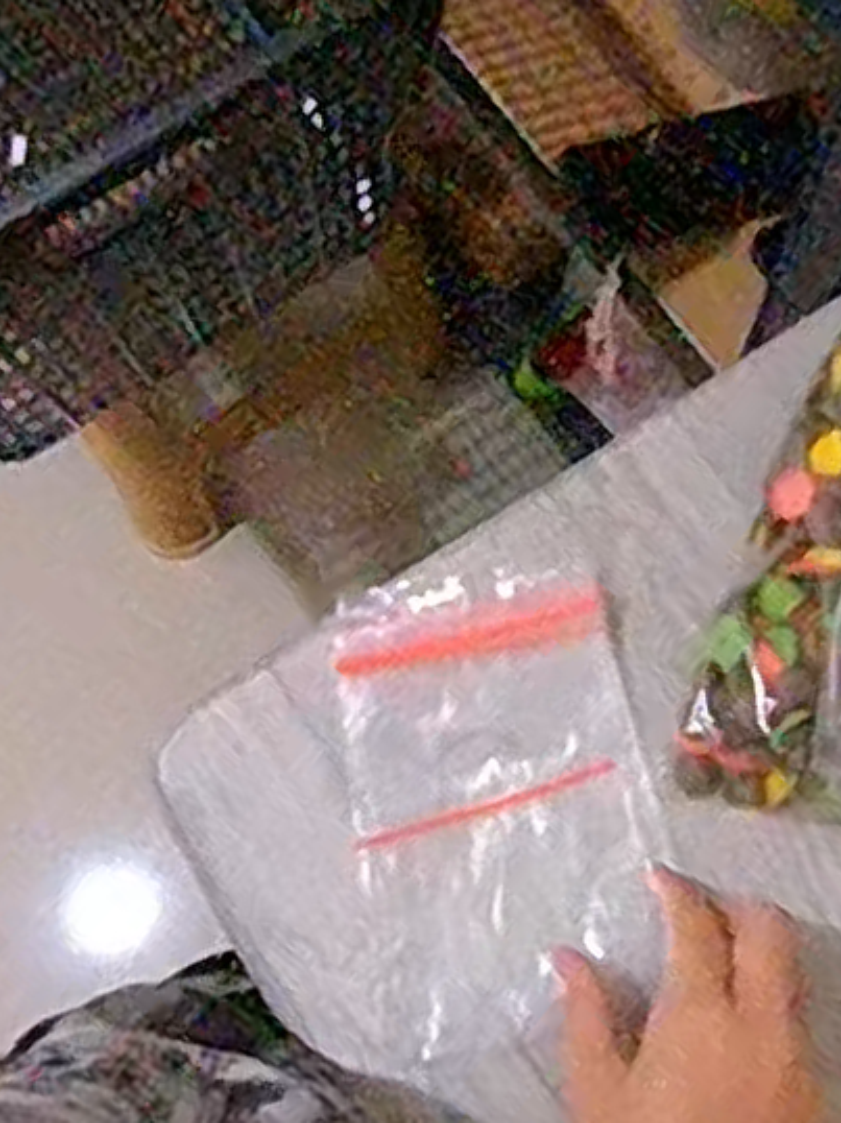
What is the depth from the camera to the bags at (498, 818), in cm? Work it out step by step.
Edges: (412, 598), (526, 1038)
Actual span across the line of sight ~ 16.3 cm
Span in the image = sqrt((526 - 412)**2 + (1038 - 598)**2) = 455 px
Focal length ~ 1390 px
Distance from the camera = focal length * actual span / span in the image = 1390 * 16.3 / 455 = 49.8 cm
